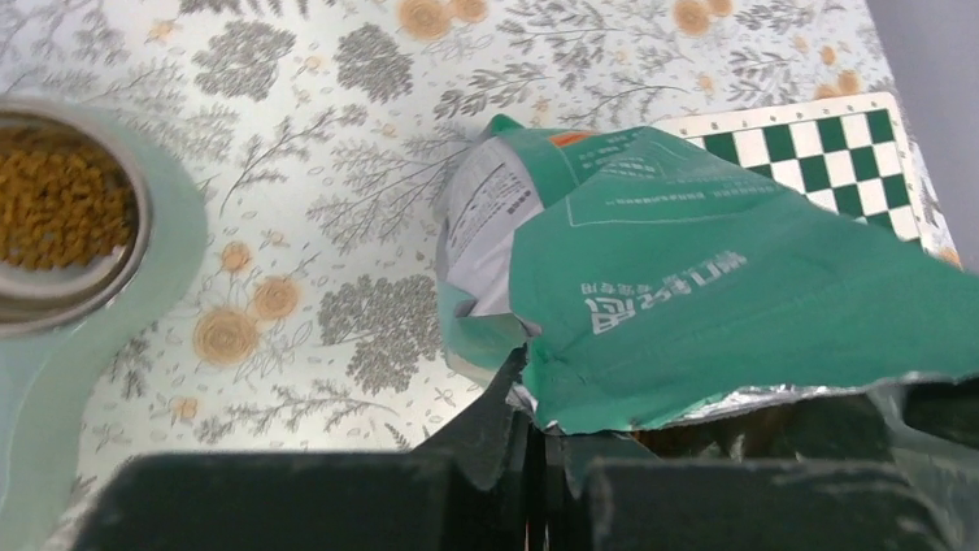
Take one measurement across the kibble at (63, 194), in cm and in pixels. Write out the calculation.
Actual size ≈ 8.3 cm
Edge pixels: (63, 129), (63, 267)
Size in the image = 267 − 129 = 138 px
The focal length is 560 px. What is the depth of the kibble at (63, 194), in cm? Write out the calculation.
Distance from the camera = focal length × actual size / size in the image = 560 × 8.3 / 138 = 33.7 cm
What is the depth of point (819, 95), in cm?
59.3
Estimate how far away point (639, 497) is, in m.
0.032
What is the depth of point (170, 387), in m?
0.367
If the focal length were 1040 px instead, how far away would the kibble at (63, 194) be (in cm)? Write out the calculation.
Distance from the camera = focal length × actual size / size in the image = 1040 × 8.3 / 138 = 62.6 cm
